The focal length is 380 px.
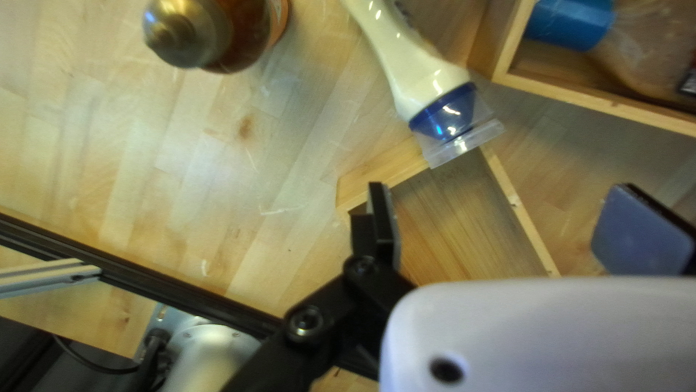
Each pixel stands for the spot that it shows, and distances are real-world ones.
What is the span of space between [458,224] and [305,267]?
16.3cm

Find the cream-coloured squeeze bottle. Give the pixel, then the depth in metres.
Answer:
[410, 61], 0.233 metres

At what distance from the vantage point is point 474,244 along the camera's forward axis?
0.376m

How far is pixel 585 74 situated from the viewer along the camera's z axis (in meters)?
0.300

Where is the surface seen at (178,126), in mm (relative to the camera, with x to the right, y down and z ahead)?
(-143, -56, 334)

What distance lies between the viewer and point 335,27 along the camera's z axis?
29.6 cm

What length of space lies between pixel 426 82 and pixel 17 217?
41.3 cm

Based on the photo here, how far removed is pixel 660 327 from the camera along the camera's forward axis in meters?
0.069

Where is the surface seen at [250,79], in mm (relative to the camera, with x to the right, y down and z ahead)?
(-76, -91, 315)

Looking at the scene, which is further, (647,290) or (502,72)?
(502,72)

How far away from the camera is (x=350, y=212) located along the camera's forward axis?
314 millimetres

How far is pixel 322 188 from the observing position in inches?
14.19

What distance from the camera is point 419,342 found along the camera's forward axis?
0.069 metres

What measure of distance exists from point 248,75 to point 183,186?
0.413 feet

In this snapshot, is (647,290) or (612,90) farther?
(612,90)

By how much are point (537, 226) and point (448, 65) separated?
0.223 metres

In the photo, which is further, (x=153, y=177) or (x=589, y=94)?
(x=153, y=177)

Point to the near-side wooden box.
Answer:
(384, 175)

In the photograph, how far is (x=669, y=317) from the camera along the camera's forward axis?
71mm
